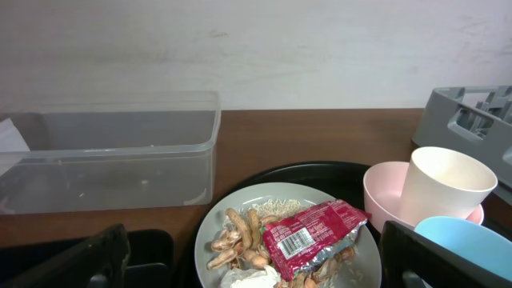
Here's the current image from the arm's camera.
Operator: In a mirrored, selfie-style preview of this shot, which way from the red wrapper is the blue cup: right or left?
Robot: Left
Operator: Which side edge of the frame is the blue cup closest to: left or right?
Robot: Right
